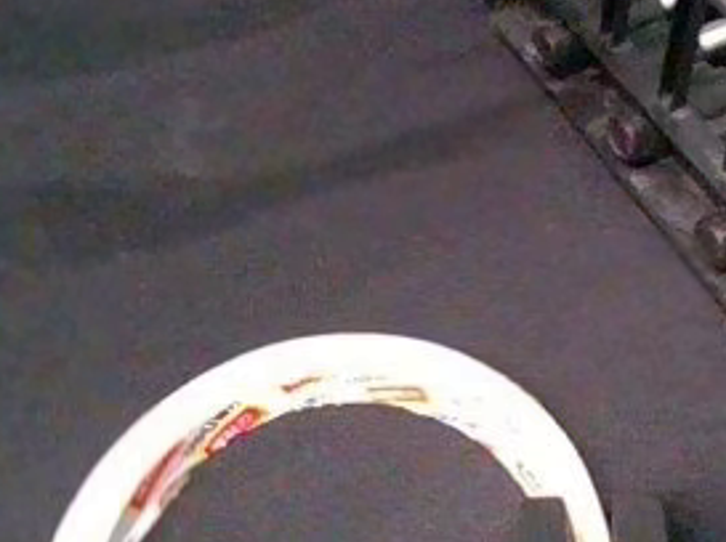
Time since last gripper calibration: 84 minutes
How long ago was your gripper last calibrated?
84 minutes ago
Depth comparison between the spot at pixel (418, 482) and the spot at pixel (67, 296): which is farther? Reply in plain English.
The spot at pixel (67, 296) is more distant.
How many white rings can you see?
There is one white ring.
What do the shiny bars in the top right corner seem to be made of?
Metal, by the look of it.
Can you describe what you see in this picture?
A white ring with printing on its inner side, probably a roll of tape, is on a dark grey surface, with dark machinery with bolts and shiny bars at the upper right.
